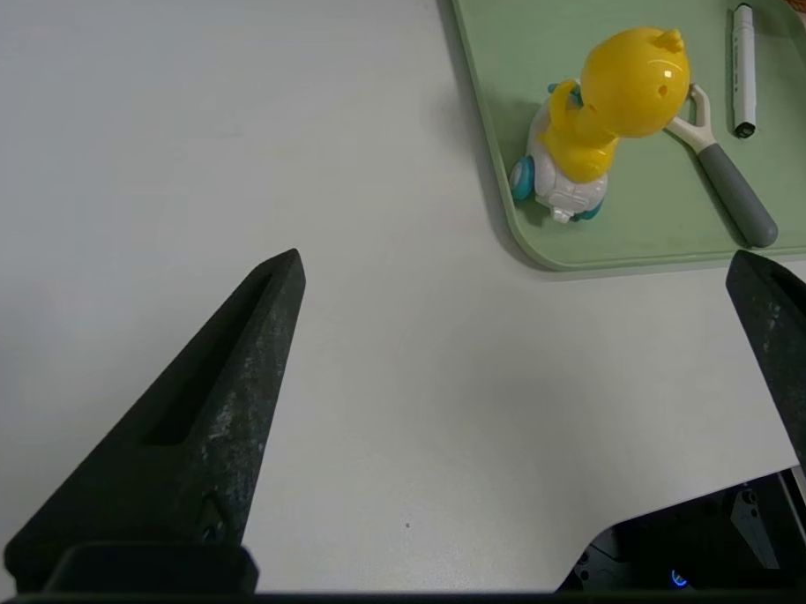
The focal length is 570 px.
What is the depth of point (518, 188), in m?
0.335
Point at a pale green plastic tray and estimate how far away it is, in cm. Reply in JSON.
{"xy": [538, 14], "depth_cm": 42.4}
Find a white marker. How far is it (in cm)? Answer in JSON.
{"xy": [742, 16], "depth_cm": 51.1}
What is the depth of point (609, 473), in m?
0.316
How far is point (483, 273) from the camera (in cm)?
32.9
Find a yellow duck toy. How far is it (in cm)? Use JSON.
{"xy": [636, 67], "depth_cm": 26.8}
